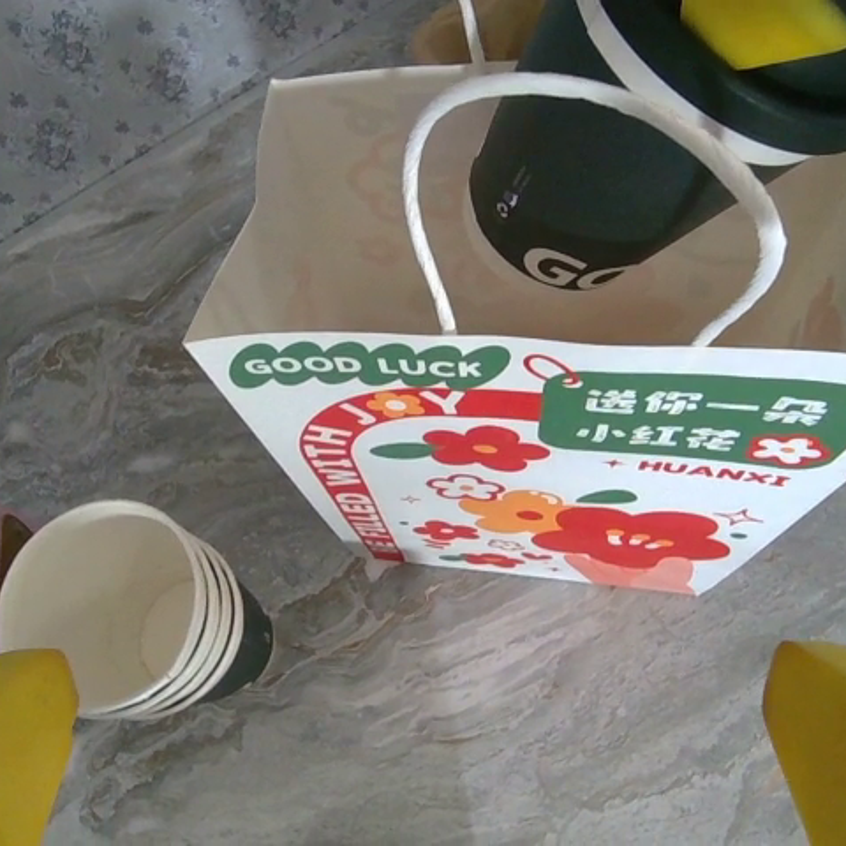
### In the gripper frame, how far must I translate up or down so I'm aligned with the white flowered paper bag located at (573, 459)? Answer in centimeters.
down: 5 cm

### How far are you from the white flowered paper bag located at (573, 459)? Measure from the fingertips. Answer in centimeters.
17 cm

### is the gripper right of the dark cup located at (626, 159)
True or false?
false

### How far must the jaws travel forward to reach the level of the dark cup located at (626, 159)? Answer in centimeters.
11 cm

